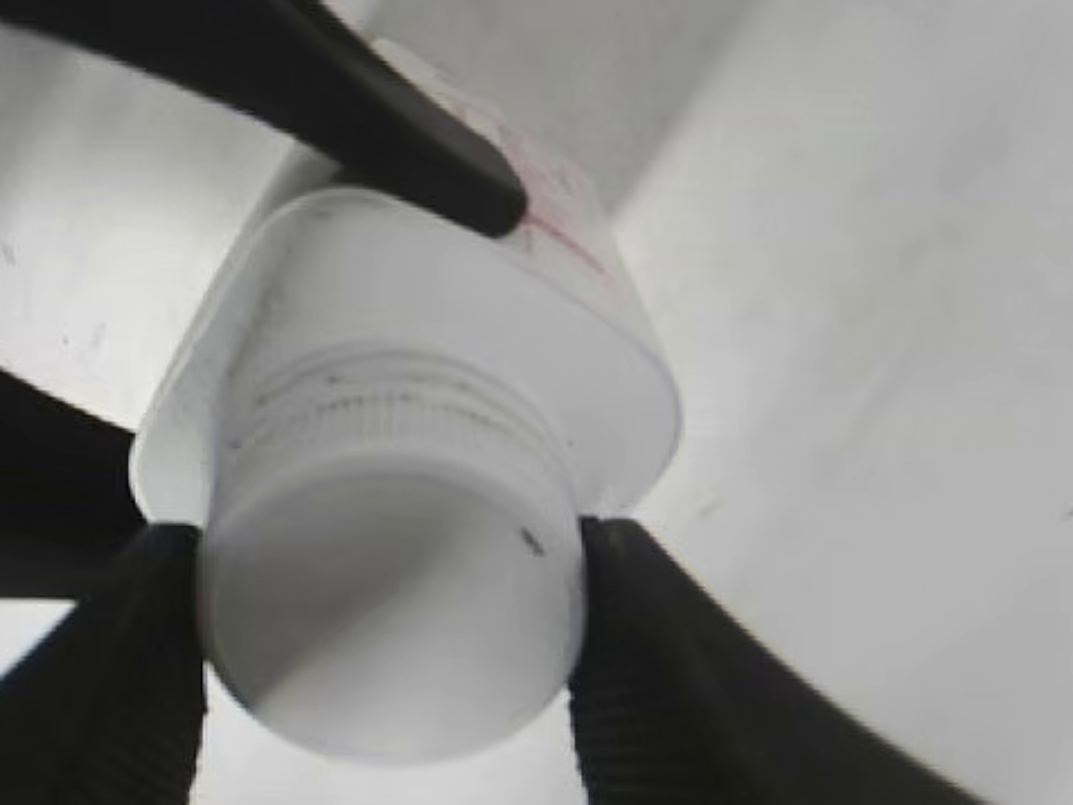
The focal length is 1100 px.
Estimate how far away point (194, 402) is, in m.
0.123
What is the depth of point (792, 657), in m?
0.253
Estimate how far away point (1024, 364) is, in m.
0.221
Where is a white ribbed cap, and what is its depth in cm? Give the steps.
Pixel: (388, 605)
Edges: (392, 355), (392, 761)
Apparent size = 761 - 355 = 406 px
Real size ≈ 4.0 cm
Depth = focal length * real size / apparent size = 1100 * 4.0 / 406 = 10.8 cm
